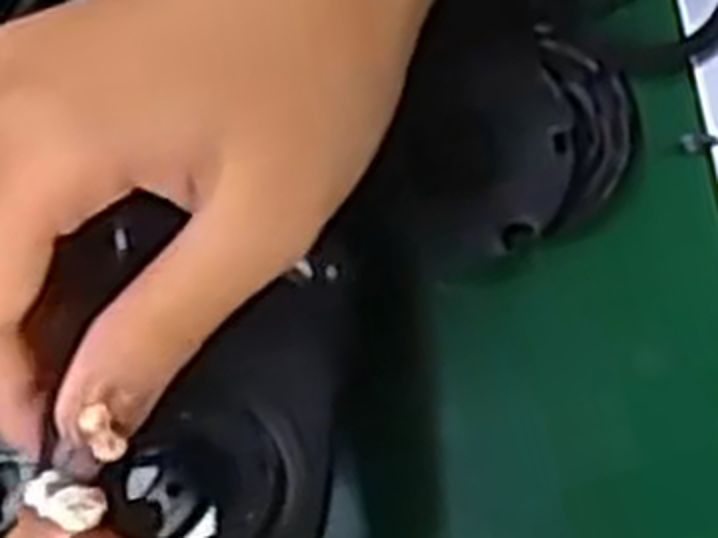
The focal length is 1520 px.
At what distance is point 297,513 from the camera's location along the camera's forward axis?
12.14 inches

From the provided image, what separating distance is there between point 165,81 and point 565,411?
0.126 meters

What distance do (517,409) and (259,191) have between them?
0.093 m

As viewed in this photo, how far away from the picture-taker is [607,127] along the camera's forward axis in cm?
36.4

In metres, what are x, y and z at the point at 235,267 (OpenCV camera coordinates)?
(-0.024, 0.000, 0.302)

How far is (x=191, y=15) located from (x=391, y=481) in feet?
0.397

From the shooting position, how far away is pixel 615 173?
0.360 meters

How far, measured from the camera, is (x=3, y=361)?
0.304 m

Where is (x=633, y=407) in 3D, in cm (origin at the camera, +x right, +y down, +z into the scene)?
(6.5, 3.3, 35.3)

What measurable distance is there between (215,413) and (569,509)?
0.292 ft

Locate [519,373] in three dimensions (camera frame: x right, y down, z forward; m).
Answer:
(0.038, 0.025, 0.358)

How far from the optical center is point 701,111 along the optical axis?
36.6 cm

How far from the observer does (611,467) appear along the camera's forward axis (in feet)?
1.153

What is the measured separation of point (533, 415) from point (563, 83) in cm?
8.1

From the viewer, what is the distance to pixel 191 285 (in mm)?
300

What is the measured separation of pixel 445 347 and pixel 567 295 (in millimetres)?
32

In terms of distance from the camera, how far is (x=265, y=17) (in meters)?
0.299

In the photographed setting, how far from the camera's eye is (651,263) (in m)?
0.357
